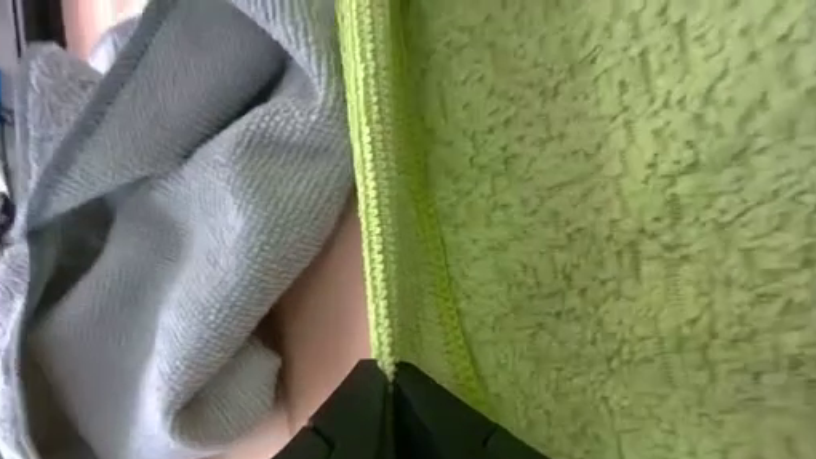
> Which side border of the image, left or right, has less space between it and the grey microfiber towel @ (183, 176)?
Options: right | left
left
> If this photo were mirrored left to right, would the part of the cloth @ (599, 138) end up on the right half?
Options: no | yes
no
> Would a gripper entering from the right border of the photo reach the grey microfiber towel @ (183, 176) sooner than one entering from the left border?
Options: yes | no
no
